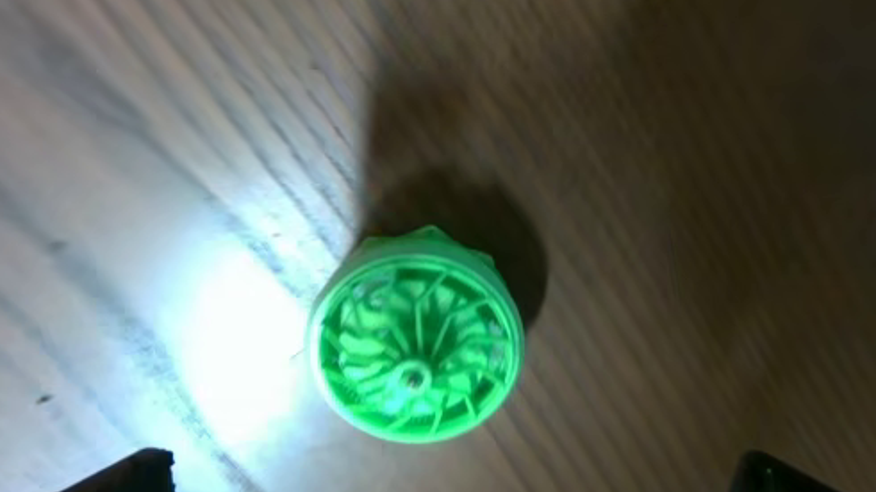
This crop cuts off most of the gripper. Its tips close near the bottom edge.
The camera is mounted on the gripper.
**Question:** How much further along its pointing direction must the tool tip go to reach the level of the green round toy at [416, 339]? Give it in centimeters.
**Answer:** 4.4 cm

